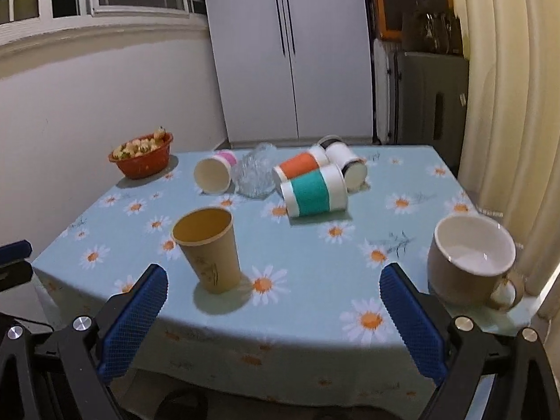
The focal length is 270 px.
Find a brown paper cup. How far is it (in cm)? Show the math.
Position in the image: (209, 221)
Opposite edges: (184, 254), (236, 247)
Size in the image = √((236 - 184)² + (254 - 247)²) = 52 px
True size ≈ 5.6 cm
Depth = focal length · true size / size in the image = 270 · 5.6 / 52 = 29.1 cm
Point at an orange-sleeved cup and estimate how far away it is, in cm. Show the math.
Position in the image: (313, 157)
Opposite edges: (274, 175), (325, 152)
Size in the image = √((325 - 274)² + (175 - 152)²) = 56 px
True size ≈ 9.8 cm
Depth = focal length · true size / size in the image = 270 · 9.8 / 56 = 47.2 cm
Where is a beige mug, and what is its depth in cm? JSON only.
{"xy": [473, 251], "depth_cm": 25.4}
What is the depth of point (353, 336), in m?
0.234
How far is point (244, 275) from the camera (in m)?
0.332
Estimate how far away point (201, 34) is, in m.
1.510
